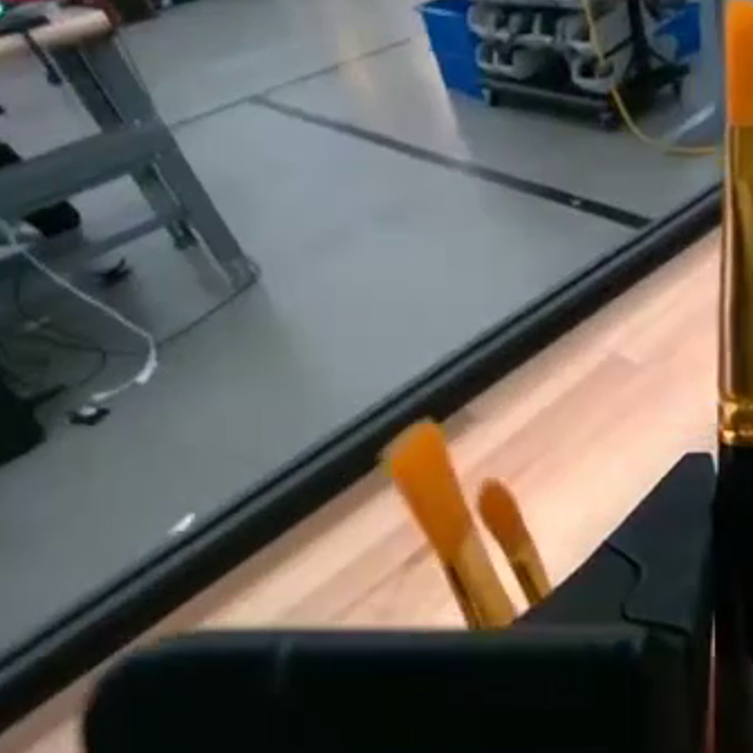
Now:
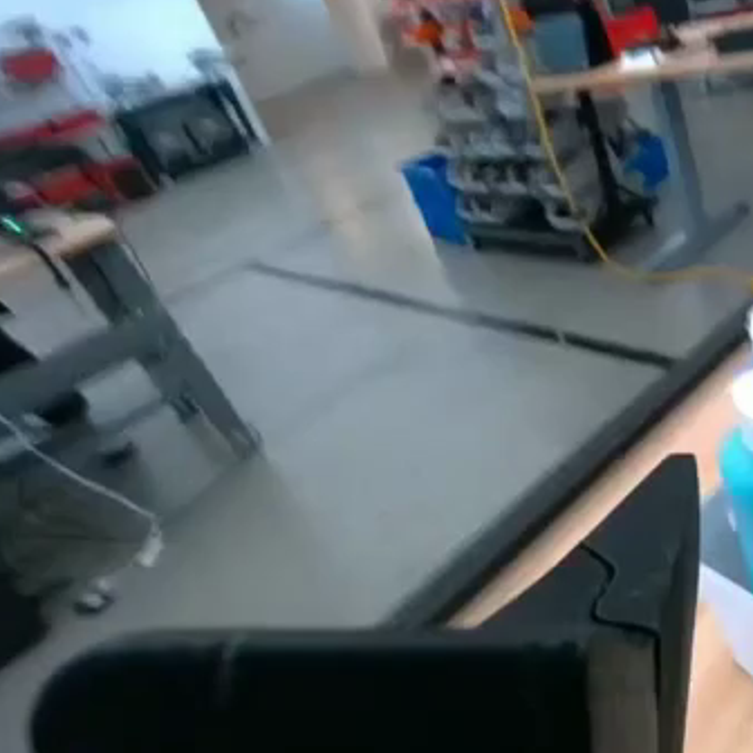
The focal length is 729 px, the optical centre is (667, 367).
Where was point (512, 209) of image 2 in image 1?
[534, 64]
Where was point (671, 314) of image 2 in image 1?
[691, 189]
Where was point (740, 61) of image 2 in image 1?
out of view
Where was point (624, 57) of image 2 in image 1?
out of view
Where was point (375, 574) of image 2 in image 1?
hidden
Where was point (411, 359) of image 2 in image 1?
[418, 209]
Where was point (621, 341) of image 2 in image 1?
[638, 212]
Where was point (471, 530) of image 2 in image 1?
hidden
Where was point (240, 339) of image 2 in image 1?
[242, 173]
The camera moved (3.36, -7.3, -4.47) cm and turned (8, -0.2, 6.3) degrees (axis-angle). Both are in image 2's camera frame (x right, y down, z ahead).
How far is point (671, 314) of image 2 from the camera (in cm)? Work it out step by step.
In image 1: (691, 189)
Lens distortion: small
Without the rotation = (691, 189) rotated by (-8, 0.2, -6.3) degrees = (679, 292)
Disparity in y = 292 - 314 = -22 px
Pixels from centre = 292 - 367 = -75 px
Depth = (focal length * move down - pixels from centre * move ahead) / disparity = (729 * (-7.3) - (-75) * (-4.47)) / (-22) = (-5321.7 - 335.25) / (-22) = -5656.95 / (-22) = 257.1 cm
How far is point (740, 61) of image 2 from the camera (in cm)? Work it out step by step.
In image 1: out of view, so can't triangulate
Depth by eye: about 209.5 cm
